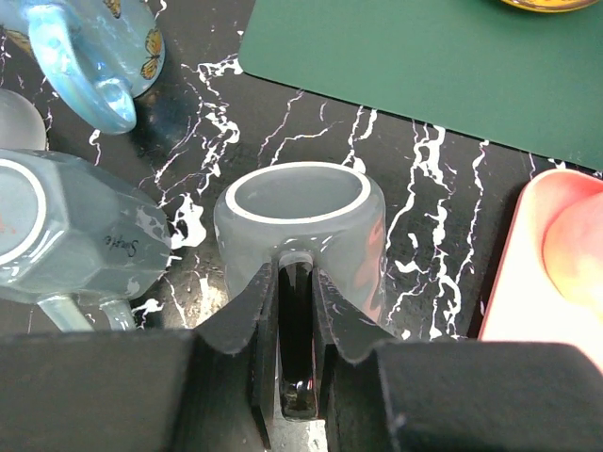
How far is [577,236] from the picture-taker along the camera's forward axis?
229 millimetres

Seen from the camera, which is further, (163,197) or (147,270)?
(163,197)

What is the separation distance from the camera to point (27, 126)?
25.6 centimetres

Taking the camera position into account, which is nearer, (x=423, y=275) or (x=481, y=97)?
(x=423, y=275)

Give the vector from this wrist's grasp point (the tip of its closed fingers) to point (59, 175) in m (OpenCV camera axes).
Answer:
(-0.105, -0.043, 0.010)

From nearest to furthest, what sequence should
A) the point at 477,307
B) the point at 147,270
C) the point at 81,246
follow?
the point at 81,246
the point at 147,270
the point at 477,307

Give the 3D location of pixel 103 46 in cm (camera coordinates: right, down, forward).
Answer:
(-12.4, -11.4, 22.5)

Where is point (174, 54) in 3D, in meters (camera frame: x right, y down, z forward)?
(-0.101, -0.138, 0.286)

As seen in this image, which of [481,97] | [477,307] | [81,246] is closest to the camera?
[81,246]

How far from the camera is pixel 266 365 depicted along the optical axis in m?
0.082

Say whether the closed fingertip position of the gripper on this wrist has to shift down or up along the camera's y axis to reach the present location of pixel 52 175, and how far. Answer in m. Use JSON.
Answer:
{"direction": "up", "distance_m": 0.043}

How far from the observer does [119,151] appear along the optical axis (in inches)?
10.70

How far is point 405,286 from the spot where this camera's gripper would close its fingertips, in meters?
0.138

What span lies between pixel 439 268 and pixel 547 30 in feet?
0.722

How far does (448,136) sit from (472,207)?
0.192 feet

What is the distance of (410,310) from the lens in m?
0.260

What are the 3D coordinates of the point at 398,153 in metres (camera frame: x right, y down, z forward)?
(0.072, -0.057, 0.279)

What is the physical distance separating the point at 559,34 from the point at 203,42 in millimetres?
290

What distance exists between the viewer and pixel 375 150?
0.279m

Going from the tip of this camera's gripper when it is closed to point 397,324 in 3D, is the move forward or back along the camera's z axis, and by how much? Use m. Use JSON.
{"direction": "forward", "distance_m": 0.109}

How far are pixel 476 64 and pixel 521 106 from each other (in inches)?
1.93

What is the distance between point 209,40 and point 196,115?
2.52 inches

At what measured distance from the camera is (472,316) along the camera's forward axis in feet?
0.856

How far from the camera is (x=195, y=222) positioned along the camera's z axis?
0.265 m

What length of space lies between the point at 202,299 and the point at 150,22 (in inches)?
7.71

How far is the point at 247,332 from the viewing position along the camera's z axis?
81 millimetres
